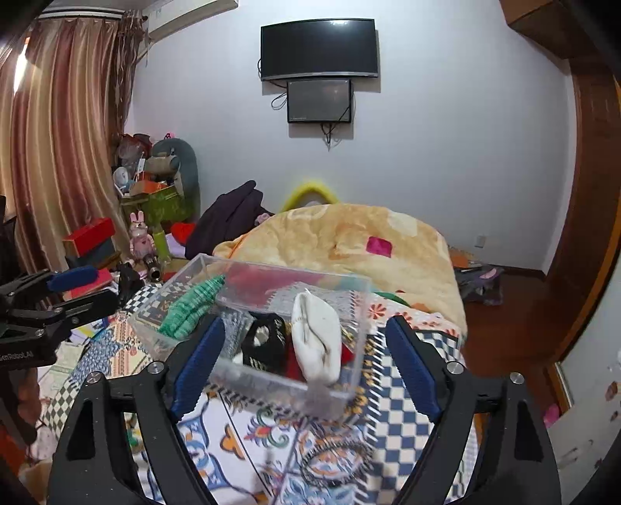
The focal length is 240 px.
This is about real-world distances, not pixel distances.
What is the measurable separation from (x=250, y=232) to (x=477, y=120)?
1.57 m

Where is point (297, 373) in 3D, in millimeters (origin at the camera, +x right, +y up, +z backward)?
(-6, -117, -225)

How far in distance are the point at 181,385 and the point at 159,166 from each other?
1930mm

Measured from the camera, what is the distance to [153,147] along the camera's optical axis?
5.137 feet

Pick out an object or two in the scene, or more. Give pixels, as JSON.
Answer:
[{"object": "clear plastic box", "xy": [349, 385]}, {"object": "white sock", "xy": [316, 338]}]

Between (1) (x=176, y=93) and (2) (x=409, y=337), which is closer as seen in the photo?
(2) (x=409, y=337)

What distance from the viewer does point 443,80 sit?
1006 mm

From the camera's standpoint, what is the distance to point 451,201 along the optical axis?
4.557 feet

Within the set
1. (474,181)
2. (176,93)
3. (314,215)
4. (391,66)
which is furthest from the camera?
(176,93)

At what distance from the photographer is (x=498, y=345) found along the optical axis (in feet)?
3.08

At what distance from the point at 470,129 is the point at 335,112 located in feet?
2.97

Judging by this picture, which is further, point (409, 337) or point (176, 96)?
point (176, 96)

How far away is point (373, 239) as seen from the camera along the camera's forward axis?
761 millimetres

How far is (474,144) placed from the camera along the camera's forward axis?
115.1cm

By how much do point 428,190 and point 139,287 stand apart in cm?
167.1

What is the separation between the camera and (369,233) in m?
0.78

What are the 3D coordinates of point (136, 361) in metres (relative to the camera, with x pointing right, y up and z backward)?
(-0.237, -0.146, -0.257)

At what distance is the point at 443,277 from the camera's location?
642 millimetres
